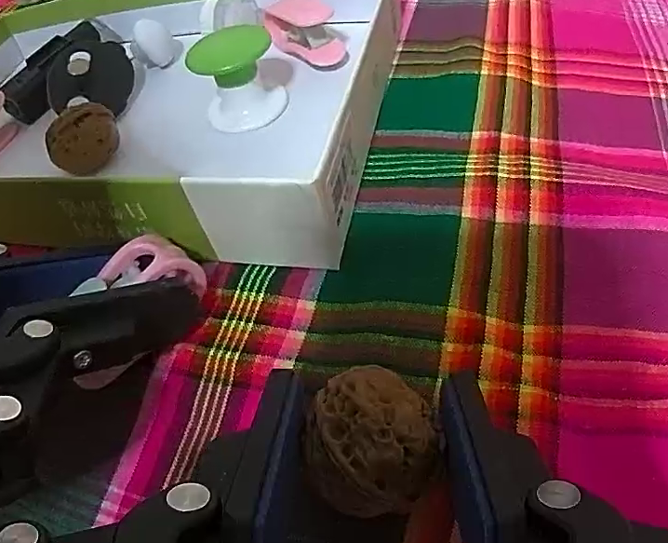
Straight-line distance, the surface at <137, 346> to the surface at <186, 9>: 19.7 centimeters.
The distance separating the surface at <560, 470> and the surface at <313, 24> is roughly 18.1 centimeters.
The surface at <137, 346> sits 13.6 centimeters from the camera.
